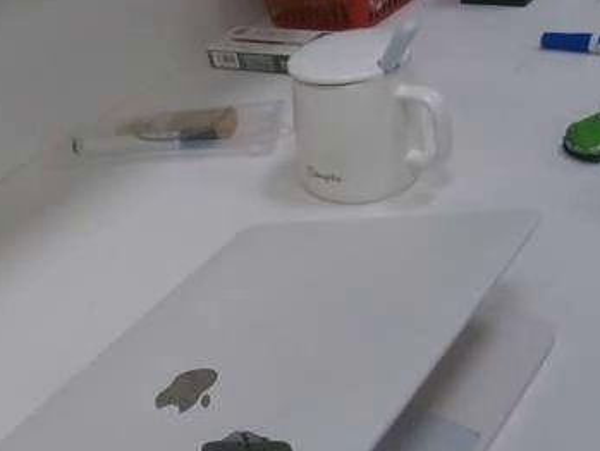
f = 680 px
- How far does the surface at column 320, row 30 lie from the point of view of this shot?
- about 78.6 centimetres
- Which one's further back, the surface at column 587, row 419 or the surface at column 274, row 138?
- the surface at column 274, row 138
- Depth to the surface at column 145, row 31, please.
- about 73.0 centimetres
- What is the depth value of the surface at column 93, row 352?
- about 40.9 centimetres
